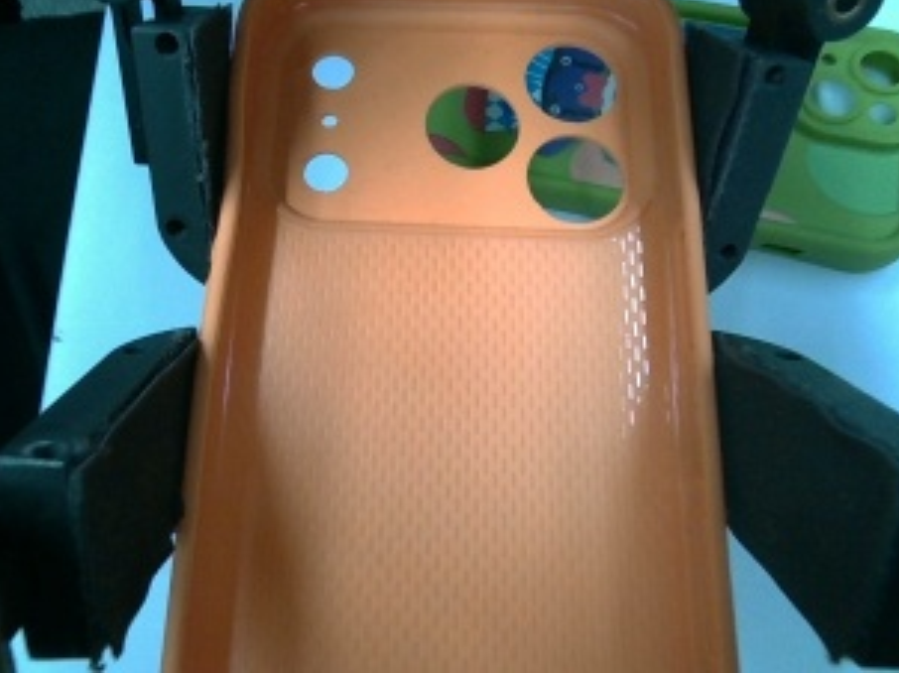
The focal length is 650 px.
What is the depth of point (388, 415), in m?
0.090
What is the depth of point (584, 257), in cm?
9.4
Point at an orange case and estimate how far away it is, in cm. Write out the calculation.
Pixel: (456, 516)
Opposite edges: (206, 315), (704, 315)
Size in pixels = 704 - 206 = 498 px
Physical size ≈ 6.6 cm
Depth = focal length × physical size / size in pixels = 650 × 6.6 / 498 = 8.6 cm
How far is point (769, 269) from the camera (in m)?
0.190
